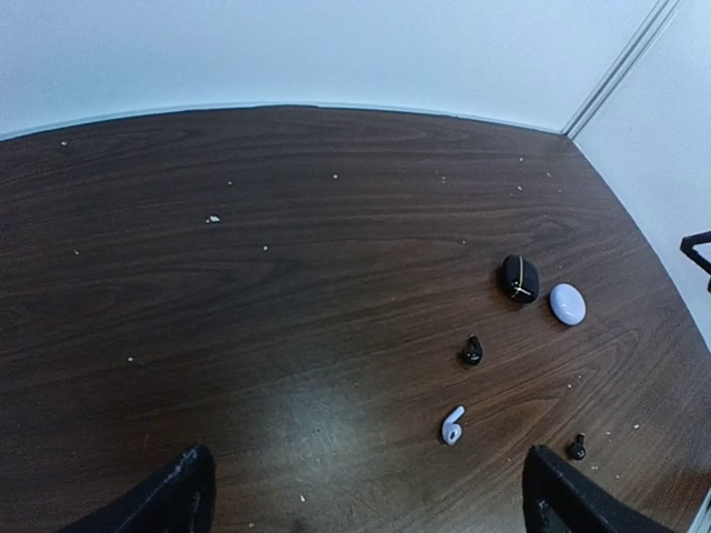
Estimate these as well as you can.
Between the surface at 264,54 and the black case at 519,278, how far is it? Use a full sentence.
A string stretched from the black case at 519,278 to the surface at 264,54 would measure 383 mm.
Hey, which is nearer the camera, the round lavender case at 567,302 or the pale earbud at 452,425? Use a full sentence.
Of the two, the round lavender case at 567,302 and the pale earbud at 452,425, the one nearest the camera is the pale earbud.
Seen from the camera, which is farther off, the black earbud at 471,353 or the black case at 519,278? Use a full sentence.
Seen from the camera, of the black earbud at 471,353 and the black case at 519,278 the further one is the black case.
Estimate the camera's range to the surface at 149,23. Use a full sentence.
The camera is separated from the surface at 149,23 by 286 mm.
